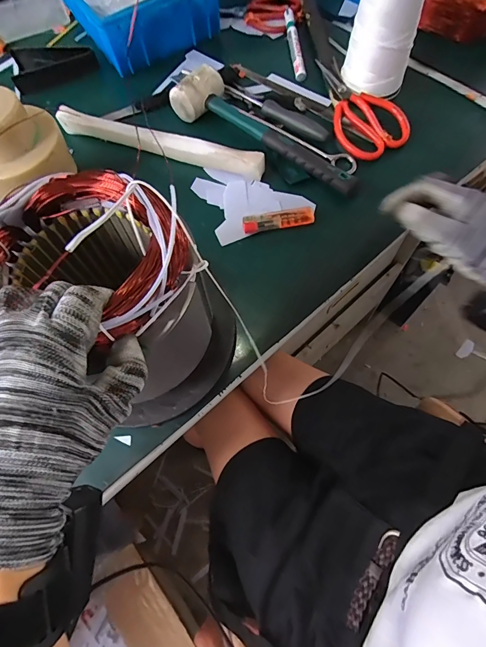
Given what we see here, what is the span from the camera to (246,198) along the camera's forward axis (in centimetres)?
45.9

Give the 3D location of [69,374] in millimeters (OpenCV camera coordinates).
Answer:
(-91, 27, 191)

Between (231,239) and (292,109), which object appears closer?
(231,239)

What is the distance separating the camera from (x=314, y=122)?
0.489 m

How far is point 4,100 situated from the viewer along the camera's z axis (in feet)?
1.229

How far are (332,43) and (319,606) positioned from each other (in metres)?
0.755

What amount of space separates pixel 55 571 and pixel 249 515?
34.4 cm

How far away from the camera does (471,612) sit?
188mm

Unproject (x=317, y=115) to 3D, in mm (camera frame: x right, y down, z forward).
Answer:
(104, -291, 505)

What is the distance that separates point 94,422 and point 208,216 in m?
0.321

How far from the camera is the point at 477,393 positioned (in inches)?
40.47

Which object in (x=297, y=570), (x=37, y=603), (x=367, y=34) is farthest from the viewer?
(x=367, y=34)

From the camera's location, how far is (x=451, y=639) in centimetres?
18.5

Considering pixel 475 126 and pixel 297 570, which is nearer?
pixel 297 570

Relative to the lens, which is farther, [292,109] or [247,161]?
[292,109]

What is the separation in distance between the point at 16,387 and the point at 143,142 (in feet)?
1.332

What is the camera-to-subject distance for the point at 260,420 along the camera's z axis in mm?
585

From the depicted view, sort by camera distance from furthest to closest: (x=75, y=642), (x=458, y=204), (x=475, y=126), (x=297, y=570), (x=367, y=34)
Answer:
(x=75, y=642) → (x=475, y=126) → (x=367, y=34) → (x=297, y=570) → (x=458, y=204)

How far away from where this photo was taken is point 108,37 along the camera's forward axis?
1.694 ft

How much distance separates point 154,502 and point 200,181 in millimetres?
848

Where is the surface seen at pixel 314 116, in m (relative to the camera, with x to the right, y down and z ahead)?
(0.099, -0.287, 0.501)

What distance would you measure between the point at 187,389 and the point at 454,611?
0.832 feet

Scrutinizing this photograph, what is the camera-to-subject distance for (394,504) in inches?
15.53
